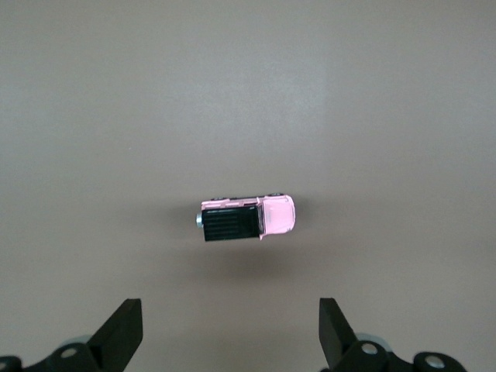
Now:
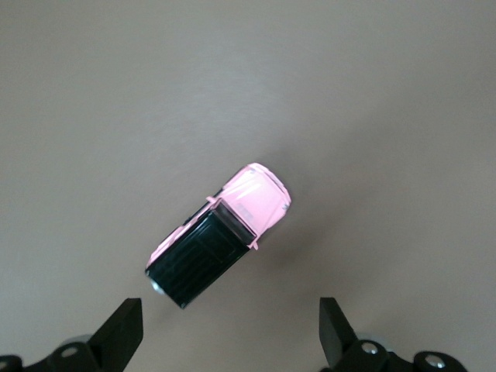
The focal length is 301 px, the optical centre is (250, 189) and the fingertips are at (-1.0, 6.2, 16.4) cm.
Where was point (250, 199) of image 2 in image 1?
[276, 213]
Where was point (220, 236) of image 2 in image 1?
[251, 221]
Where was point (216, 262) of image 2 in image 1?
[239, 232]
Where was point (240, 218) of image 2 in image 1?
[264, 219]
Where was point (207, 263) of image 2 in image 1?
[234, 229]
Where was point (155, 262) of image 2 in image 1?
[208, 209]
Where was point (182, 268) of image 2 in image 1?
[221, 222]
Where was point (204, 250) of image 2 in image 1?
[238, 222]
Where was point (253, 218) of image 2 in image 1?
[270, 223]
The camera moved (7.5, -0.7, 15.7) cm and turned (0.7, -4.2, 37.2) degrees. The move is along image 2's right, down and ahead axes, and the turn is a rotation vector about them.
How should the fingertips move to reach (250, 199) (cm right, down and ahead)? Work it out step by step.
Match in image 1: (276, 213)
Lens distortion: small
Without the rotation = (276, 213) rotated by (-0.7, 4.2, -37.2) degrees = (307, 189)
Shift in x = 307 - 250 = 57 px
Pixels from centre = 307 - 250 = 57 px
Depth = (focal length × move right - pixels from centre × move ahead) / shift = (301 × 7.5 - 57 × 15.7) / 57 = (2257.5 - 894.9) / 57 = 1362.6 / 57 = 23.9 cm
Right of the camera = (x - centre x) × depth / focal length = (250 - 250) × 23.9 / 301 = 0.0 cm
Down from the camera = (y - centre y) × depth / focal length = (199 - 189) × 23.9 / 301 = 0.8 cm
From the fingertips = (right, down, depth) - fingertips = (0.0, 0.8, 23.9) - (-1.0, 6.2, 16.4) = (1.0, -5.4, 7.5) cm
Between the fingers? no
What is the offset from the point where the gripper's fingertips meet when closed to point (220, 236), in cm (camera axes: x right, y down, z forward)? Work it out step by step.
Match in image 1: (251, 221)
Lens distortion: small
Without the rotation = (251, 221) rotated by (-0.7, 4.2, -37.2) degrees = (292, 211)
Shift in x = 292 - 220 = 72 px
Pixels from centre = 292 - 250 = 42 px
Depth = (focal length × move right - pixels from centre × move ahead) / shift = (301 × 7.5 - 42 × 15.7) / 72 = (2257.5 - 659.4) / 72 = 1598.1 / 72 = 22.2 cm
Right of the camera = (x - centre x) × depth / focal length = (220 - 250) × 22.2 / 301 = -2.2 cm
Down from the camera = (y - centre y) × depth / focal length = (236 - 189) × 22.2 / 301 = 3.5 cm
From the fingertips = (right, down, depth) - fingertips = (-2.2, 3.5, 22.2) - (-1.0, 6.2, 16.4) = (-1.2, -2.7, 5.8) cm
Between the fingers? no
